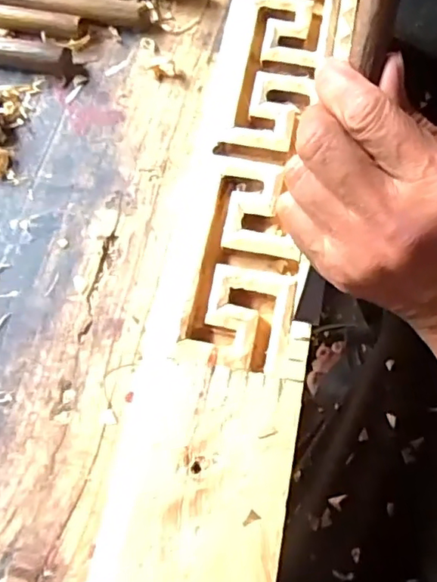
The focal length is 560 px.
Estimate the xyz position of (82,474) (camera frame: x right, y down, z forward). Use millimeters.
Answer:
(-67, 89, 312)

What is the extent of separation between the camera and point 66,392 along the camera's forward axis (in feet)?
1.056

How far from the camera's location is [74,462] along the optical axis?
31.4cm

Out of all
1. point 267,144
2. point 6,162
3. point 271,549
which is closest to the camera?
point 271,549

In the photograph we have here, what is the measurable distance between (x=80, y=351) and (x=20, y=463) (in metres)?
0.060

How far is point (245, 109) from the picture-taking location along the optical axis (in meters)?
0.320

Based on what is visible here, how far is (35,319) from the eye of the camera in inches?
13.10

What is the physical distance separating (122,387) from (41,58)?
0.701ft

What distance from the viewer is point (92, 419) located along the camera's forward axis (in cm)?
31.7

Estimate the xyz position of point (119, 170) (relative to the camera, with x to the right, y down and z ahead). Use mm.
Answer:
(-61, -76, 348)

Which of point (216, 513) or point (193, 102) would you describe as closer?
point (216, 513)

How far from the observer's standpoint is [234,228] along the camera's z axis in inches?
11.86

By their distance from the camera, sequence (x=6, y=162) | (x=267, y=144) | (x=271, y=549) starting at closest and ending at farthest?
(x=271, y=549) < (x=267, y=144) < (x=6, y=162)

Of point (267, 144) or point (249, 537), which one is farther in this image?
point (267, 144)

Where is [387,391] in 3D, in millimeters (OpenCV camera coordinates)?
(124, 71, 413)

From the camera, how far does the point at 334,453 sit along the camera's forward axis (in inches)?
16.35

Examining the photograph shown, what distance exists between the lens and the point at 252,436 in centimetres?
28.0

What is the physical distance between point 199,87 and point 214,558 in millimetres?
265

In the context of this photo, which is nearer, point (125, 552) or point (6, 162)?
point (125, 552)

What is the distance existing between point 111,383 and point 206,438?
68mm

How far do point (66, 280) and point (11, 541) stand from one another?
12.9 centimetres

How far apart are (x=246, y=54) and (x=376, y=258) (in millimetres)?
176

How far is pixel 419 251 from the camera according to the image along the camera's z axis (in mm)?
222
